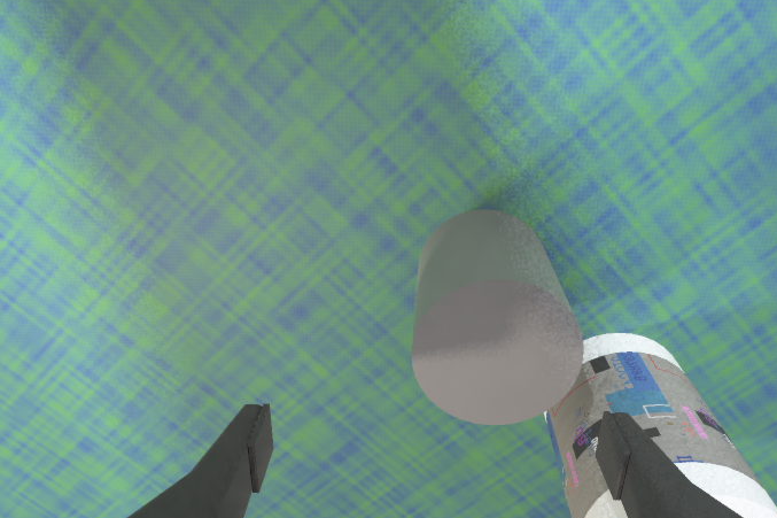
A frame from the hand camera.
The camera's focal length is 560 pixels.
Is pixel (241, 1) left or right of the robot hand?
Left.
On which side, left or right, of the fingers is the bottle?
Right.
In the gripper's camera frame: up or down to point at the cylinder?
Up.
Which direction and how far sideways to align the fingertips with the cylinder?
Right 1.7 cm.
What distance is the bottle from the camera at?
Around 19.0 cm.
How far away from the fingertips is pixel (147, 279)?
Around 15.3 cm.
